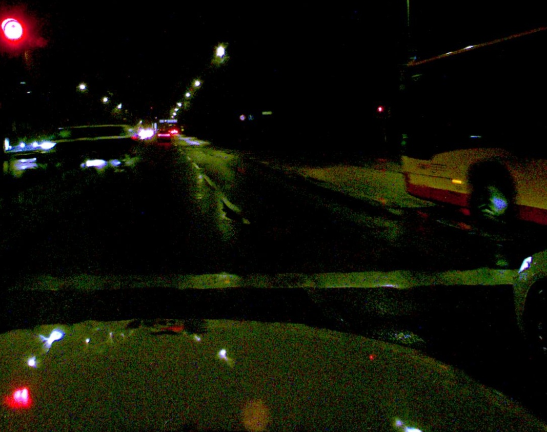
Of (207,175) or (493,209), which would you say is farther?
(207,175)

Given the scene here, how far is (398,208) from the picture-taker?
1015 cm

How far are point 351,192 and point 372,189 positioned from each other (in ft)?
2.15

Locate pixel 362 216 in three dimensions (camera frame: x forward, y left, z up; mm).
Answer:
(9402, -1486, 36)

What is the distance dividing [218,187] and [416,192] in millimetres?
5281

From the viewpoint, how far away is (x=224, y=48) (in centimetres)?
5122

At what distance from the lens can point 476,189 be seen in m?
8.63

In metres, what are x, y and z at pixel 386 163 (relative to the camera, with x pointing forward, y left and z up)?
(20.63, -4.23, 2.07)

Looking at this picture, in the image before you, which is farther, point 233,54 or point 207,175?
point 233,54

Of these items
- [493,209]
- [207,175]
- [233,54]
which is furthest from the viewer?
[233,54]

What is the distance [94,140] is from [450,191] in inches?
674

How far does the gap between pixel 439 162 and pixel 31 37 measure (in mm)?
7503

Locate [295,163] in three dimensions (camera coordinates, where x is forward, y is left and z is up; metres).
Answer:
(21.80, -0.85, 2.24)

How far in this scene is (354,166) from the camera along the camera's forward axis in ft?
64.4

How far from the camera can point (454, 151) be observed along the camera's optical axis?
899 centimetres

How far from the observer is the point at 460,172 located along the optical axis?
8957 millimetres

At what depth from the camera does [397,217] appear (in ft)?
31.2

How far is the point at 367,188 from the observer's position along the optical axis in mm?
13659

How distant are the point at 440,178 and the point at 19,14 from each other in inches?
311

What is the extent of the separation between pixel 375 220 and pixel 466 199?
140cm

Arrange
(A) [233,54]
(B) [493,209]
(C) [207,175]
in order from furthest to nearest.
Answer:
(A) [233,54] → (C) [207,175] → (B) [493,209]

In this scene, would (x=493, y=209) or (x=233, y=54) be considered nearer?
(x=493, y=209)

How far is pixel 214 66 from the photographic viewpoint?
55791mm
